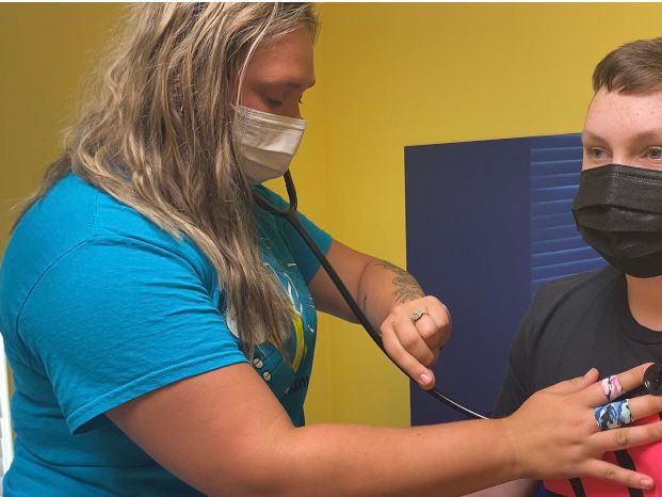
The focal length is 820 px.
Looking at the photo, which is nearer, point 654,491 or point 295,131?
point 654,491

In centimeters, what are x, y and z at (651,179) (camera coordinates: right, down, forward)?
(41, -9, 104)

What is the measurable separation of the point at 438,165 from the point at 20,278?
1.11 meters

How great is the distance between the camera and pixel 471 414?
1.24m

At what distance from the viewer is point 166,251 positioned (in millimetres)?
1054

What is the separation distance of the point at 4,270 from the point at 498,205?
1.07m

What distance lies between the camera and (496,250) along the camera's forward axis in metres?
1.82

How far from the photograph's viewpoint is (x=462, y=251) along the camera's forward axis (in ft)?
6.25

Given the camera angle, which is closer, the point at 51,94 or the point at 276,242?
the point at 276,242

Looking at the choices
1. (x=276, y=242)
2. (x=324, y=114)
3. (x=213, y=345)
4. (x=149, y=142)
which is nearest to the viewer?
(x=213, y=345)

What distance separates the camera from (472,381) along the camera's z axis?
1.89m

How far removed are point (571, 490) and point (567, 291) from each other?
0.31m

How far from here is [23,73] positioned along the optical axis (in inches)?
80.0

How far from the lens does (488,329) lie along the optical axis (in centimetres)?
184

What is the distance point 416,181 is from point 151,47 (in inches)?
37.0

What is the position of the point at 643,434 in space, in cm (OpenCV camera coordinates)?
(39, 23, 101)

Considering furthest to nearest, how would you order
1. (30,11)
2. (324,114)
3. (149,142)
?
(324,114), (30,11), (149,142)

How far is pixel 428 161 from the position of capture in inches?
77.3

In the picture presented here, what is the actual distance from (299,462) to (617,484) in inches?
17.5

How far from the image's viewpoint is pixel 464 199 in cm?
188

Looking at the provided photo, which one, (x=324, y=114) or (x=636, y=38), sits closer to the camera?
(x=636, y=38)

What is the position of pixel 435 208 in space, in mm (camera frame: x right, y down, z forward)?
(249, -95, 1953)

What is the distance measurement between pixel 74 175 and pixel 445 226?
101 centimetres
